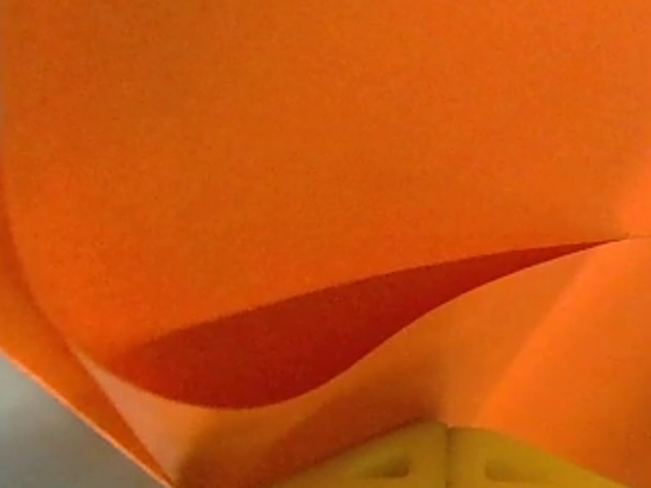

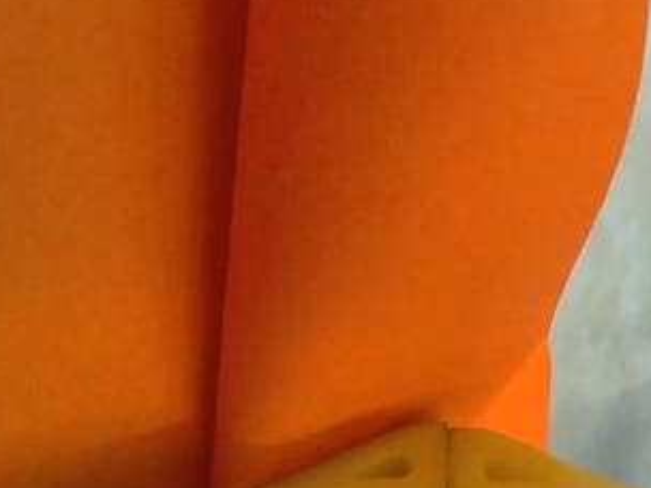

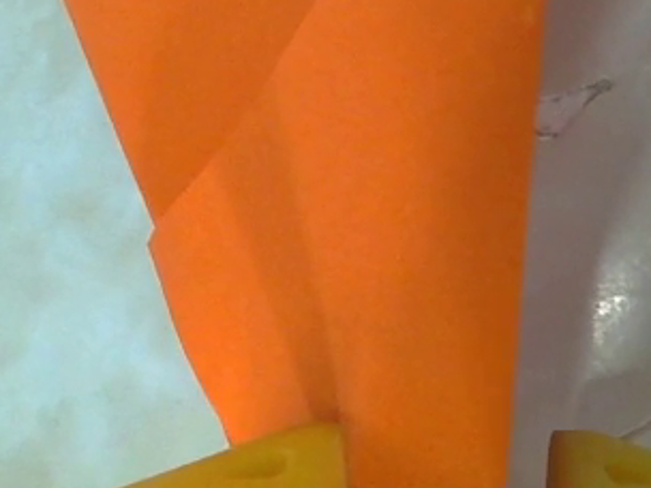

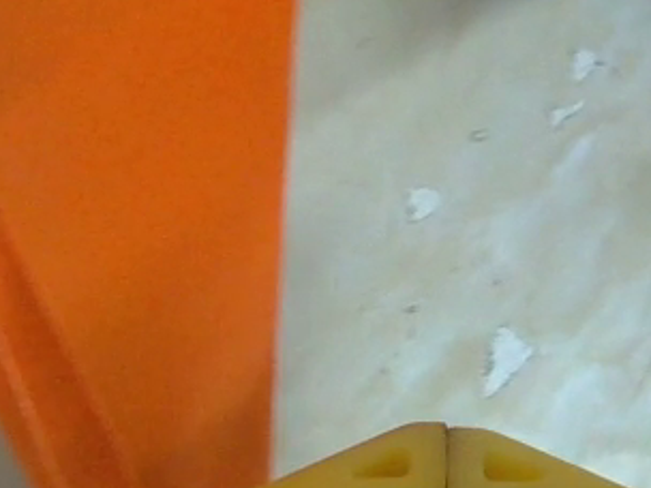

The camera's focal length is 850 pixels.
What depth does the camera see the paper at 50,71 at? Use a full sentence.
The range from the camera to the paper at 50,71 is 8.7 centimetres.
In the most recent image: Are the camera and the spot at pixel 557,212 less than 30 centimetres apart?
yep
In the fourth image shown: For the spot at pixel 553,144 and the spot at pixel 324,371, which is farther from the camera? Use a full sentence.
Between the spot at pixel 553,144 and the spot at pixel 324,371, the one lying at greater depth is the spot at pixel 553,144.
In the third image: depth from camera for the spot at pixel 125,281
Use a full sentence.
Along the camera's viewing axis, the spot at pixel 125,281 is 13.5 centimetres out.
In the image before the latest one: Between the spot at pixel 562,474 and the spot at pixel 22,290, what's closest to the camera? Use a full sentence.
Between the spot at pixel 562,474 and the spot at pixel 22,290, the one more in the foreground is the spot at pixel 562,474.
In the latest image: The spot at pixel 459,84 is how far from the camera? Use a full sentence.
The spot at pixel 459,84 lies at roughly 13.0 centimetres from the camera.
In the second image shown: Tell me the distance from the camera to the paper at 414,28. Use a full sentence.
The paper at 414,28 has a depth from the camera of 7.5 centimetres.
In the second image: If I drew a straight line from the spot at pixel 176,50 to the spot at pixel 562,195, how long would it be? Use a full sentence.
The distance from the spot at pixel 176,50 to the spot at pixel 562,195 is 4.6 centimetres.
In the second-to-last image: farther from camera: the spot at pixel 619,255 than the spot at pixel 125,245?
nope
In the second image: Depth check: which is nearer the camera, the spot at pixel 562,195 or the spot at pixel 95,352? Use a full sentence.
For the spot at pixel 562,195 versus the spot at pixel 95,352, closer to the camera is the spot at pixel 95,352.
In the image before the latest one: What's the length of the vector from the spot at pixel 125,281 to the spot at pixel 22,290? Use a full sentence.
The vector from the spot at pixel 125,281 to the spot at pixel 22,290 has a length of 1.9 centimetres.
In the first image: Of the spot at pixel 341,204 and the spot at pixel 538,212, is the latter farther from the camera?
yep
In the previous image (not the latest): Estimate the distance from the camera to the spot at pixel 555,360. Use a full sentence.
The spot at pixel 555,360 has a depth from the camera of 10.9 centimetres.
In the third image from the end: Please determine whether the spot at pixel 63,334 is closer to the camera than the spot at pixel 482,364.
yep
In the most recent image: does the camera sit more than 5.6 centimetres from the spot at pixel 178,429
yep
